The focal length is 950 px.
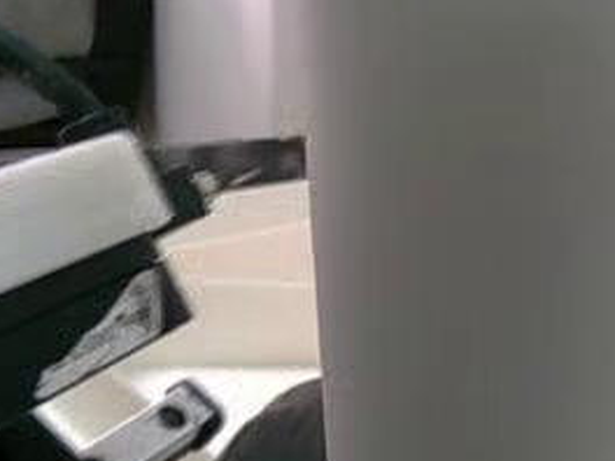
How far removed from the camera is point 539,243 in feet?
0.167

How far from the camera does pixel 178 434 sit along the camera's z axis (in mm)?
176

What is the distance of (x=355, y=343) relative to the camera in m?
0.058

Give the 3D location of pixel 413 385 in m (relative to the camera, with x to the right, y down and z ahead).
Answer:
(0.006, 0.009, 0.055)

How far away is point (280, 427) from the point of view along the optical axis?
0.226 feet

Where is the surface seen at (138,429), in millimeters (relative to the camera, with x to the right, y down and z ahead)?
(-30, 36, 175)

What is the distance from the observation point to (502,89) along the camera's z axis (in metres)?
0.052

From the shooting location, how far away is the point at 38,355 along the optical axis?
0.387 feet

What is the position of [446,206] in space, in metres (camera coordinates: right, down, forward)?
(0.008, -0.001, 0.053)

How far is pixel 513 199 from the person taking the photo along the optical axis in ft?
0.169

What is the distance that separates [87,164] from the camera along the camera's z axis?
0.411 ft

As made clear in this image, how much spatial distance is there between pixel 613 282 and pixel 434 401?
1.3 cm

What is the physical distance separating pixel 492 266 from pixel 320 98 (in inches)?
0.62

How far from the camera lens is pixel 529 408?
2.04 inches
